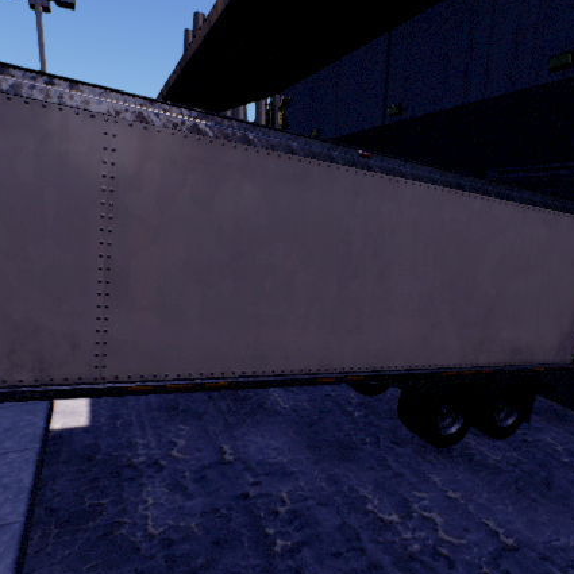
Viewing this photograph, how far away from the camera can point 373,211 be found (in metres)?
5.20

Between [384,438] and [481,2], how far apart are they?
948 centimetres

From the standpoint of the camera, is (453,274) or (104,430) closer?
(453,274)

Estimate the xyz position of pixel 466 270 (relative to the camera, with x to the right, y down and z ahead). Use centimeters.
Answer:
(255, -22, 597)

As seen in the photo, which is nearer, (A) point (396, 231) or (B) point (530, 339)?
(A) point (396, 231)

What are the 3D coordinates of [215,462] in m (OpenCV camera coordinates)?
(-0.93, 2.34, 5.70)

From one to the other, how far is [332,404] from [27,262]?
556 centimetres

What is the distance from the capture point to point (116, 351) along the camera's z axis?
4.34m

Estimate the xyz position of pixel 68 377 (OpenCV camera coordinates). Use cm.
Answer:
(-207, 87, 421)

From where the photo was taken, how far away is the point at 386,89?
12740 millimetres

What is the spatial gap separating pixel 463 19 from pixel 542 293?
23.1ft

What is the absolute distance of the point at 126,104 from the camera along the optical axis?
401 cm

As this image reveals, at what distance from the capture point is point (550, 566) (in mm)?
4217

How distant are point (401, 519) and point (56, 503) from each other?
3835 millimetres

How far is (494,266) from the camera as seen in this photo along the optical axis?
20.2 ft

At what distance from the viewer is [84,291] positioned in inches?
163

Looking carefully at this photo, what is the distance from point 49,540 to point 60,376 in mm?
1596

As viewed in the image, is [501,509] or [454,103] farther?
[454,103]

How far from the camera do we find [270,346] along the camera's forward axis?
4.99 m

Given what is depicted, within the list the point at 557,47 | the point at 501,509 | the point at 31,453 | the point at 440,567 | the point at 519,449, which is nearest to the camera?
the point at 440,567

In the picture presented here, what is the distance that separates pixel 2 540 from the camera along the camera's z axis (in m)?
3.51

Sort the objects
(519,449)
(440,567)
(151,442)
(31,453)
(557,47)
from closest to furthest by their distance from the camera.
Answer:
(440,567)
(31,453)
(151,442)
(519,449)
(557,47)

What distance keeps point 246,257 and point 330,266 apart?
40.8 inches
